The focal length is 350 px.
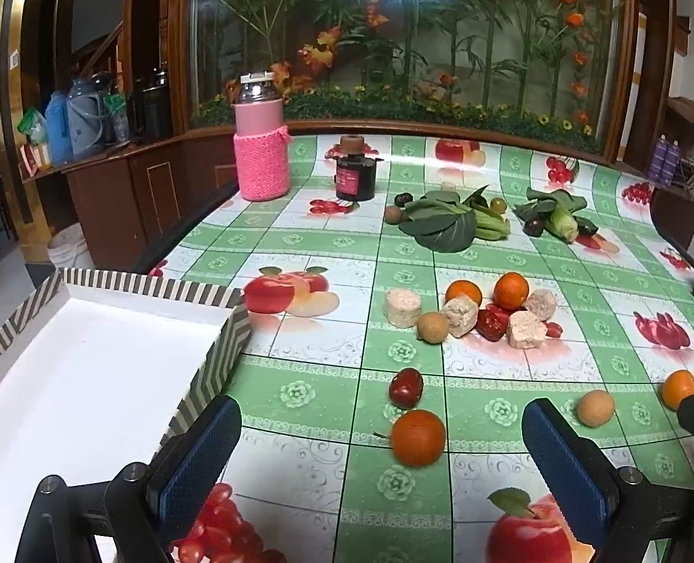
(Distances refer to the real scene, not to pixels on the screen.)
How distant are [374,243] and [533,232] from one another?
218mm

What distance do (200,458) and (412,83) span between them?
1.383 m

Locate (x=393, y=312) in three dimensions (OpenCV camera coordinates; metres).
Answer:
(0.036, 0.024, 0.267)

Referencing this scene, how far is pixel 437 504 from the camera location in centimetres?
15.0

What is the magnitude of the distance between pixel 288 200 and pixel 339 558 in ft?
1.483

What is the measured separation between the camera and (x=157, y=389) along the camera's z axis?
20.4cm

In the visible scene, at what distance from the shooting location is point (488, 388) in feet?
0.711

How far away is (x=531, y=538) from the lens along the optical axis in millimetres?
125

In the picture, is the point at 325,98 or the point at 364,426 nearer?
the point at 364,426

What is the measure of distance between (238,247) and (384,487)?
30.2cm

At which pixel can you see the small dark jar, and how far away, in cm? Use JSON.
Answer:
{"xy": [356, 177], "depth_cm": 46.6}

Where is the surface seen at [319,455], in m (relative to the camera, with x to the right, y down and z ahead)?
(-0.017, 0.098, 0.179)

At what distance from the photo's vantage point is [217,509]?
0.147m

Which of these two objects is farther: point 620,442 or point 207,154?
point 207,154

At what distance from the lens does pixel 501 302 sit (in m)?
0.278

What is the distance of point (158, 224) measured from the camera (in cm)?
135.4

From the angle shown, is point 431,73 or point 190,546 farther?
point 431,73

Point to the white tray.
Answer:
[75, 380]

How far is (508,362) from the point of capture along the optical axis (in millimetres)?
236
